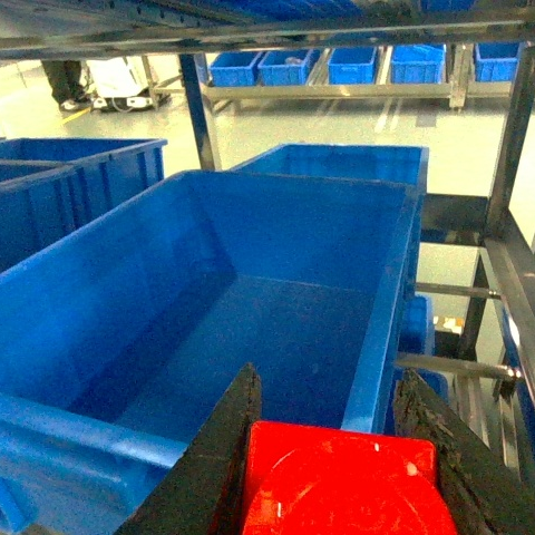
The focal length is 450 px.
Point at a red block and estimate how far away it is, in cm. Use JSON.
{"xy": [317, 479], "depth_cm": 6.7}
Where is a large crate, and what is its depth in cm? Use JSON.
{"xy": [74, 373], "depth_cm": 45.8}
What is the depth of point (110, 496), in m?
0.23
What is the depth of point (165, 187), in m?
0.58
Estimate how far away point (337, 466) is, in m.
0.07
